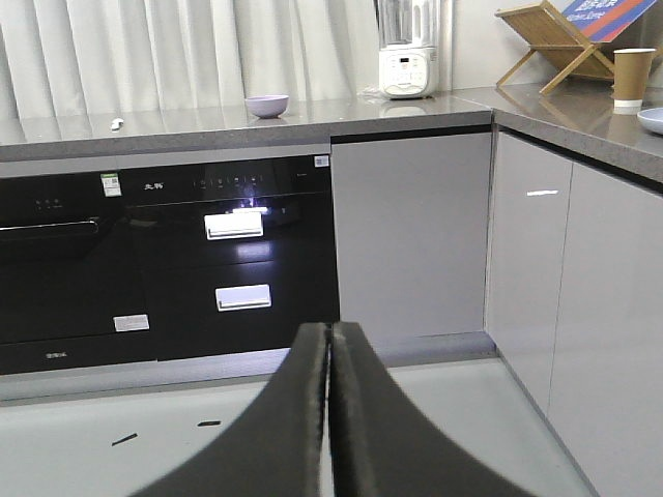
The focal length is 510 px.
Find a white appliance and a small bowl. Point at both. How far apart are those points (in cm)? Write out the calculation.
White appliance: at (408, 21), depth: about 175.8 cm
Small bowl: at (265, 106), depth: about 149.8 cm
Offset across the image: about 57.4 cm
Depth offset = 175.8 - 149.8 = 26.0 cm
Straight-line distance = sqrt(offset across the image^2 + depth offset^2) = sqrt(57.4^2 + 26.0^2) = 63.0 cm
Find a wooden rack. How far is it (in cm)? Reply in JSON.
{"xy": [551, 35], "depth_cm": 163.1}
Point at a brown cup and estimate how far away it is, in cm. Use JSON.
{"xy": [632, 61], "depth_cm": 121.3}
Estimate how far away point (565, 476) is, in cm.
122.9
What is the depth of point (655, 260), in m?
0.810
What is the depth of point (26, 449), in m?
1.447
